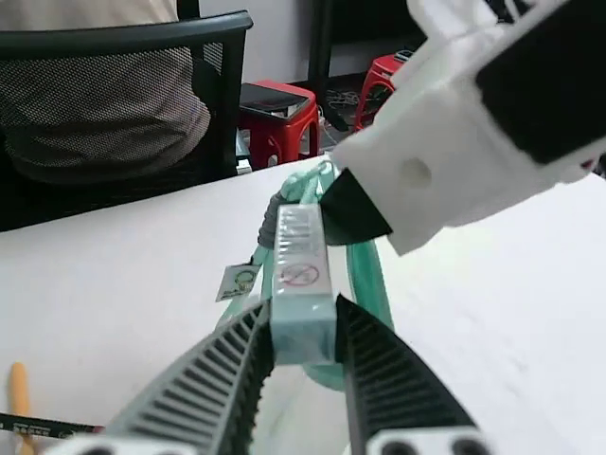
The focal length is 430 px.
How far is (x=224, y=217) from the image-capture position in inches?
19.39

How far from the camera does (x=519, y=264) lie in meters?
0.437

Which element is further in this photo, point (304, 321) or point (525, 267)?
point (525, 267)

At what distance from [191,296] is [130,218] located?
150mm

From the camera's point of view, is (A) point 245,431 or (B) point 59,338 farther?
(B) point 59,338

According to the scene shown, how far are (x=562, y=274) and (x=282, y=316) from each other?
0.412 meters

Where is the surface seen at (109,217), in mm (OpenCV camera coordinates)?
(-228, -13, 499)

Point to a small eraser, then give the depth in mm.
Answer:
(301, 275), 133 mm

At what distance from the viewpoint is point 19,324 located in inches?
15.40

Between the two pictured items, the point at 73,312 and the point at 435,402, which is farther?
the point at 73,312

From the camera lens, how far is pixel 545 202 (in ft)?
1.721

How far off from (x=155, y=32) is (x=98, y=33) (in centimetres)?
6.0

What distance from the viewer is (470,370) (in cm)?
34.6

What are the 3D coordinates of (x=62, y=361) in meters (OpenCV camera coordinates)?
(-0.204, 0.112, 0.361)

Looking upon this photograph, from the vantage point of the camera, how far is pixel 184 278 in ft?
1.396

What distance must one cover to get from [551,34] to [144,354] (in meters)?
0.360

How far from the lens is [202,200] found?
518 millimetres

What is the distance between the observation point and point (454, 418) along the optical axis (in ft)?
0.271
